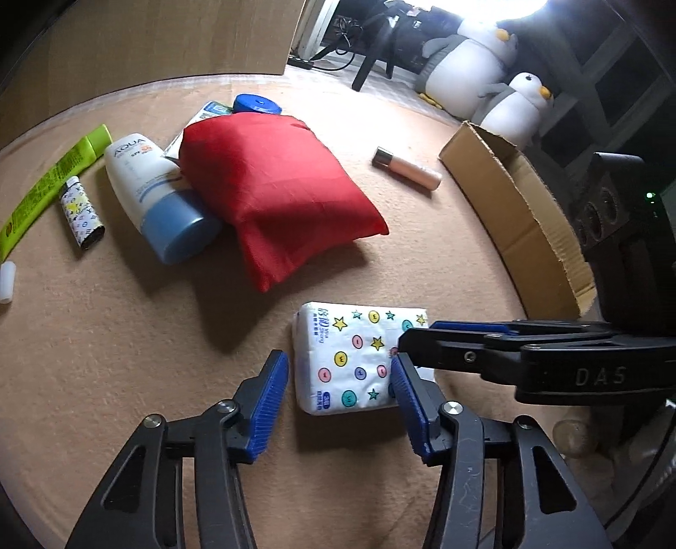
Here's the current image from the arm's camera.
Give a pixel on the red pouch, and its distance along the optical axis in cm. -> <275, 186>, 10.9 cm
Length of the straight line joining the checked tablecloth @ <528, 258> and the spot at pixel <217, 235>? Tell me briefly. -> There isn't a checked tablecloth in this view.
I want to know how far the white tissue pack @ <351, 363> is from the camera. Use a full sentence. -> The camera sees the white tissue pack @ <351, 363> at a depth of 11.2 cm.
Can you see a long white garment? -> no
